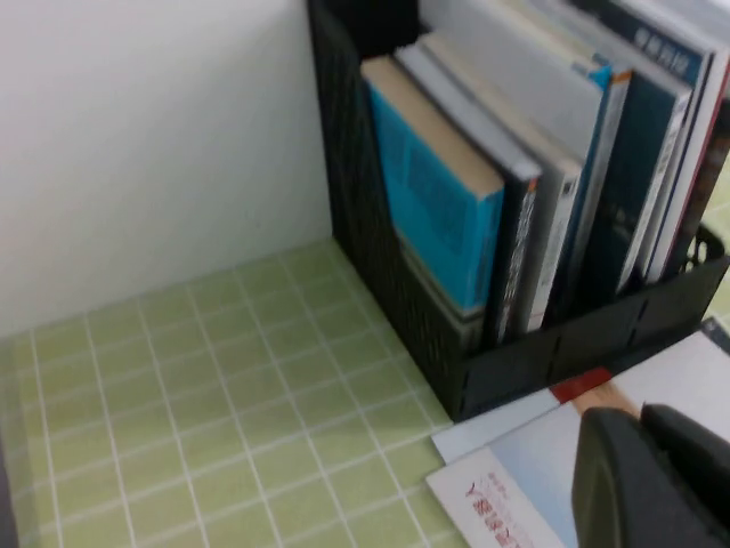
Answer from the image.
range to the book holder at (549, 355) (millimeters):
536
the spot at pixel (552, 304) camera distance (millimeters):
555
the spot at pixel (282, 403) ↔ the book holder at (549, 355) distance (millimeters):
221
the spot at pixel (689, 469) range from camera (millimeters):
94
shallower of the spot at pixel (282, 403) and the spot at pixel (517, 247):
spot at pixel (517, 247)
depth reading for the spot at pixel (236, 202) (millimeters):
644
